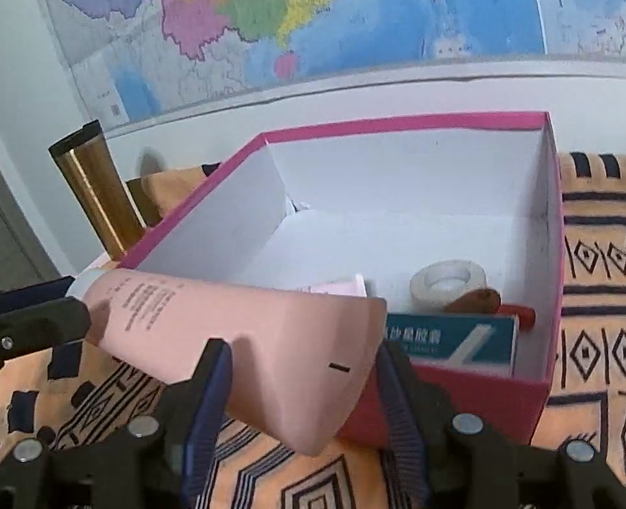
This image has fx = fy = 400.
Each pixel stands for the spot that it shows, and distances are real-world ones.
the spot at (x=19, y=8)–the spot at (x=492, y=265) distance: 100.3 centimeters
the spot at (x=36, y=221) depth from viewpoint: 119.7 centimeters
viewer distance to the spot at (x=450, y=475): 6.6 centimeters
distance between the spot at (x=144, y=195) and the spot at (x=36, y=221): 91.3 centimeters
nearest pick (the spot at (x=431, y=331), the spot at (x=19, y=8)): the spot at (x=431, y=331)
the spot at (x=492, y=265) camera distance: 30.4 centimeters
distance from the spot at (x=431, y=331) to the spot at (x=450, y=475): 13.5 centimeters
